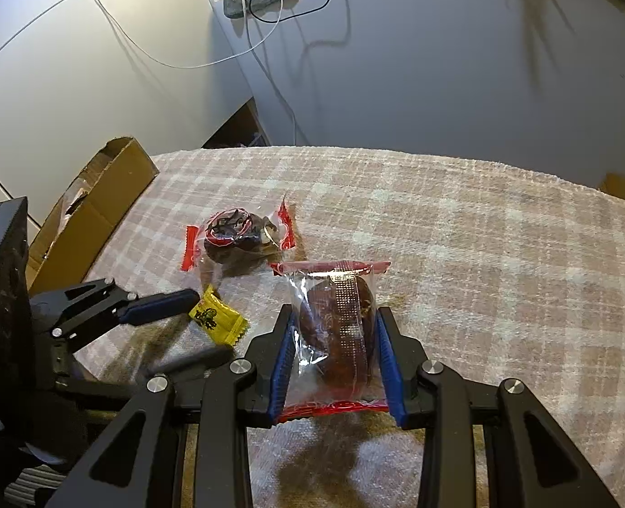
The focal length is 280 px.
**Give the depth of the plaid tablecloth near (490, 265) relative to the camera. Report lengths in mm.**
136 mm

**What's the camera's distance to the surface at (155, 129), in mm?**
492 mm

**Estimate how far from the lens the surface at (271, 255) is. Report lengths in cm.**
19.0 cm

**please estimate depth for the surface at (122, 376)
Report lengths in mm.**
171 mm

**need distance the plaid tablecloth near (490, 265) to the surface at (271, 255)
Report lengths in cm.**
14.0 cm

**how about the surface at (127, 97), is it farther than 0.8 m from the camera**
nope

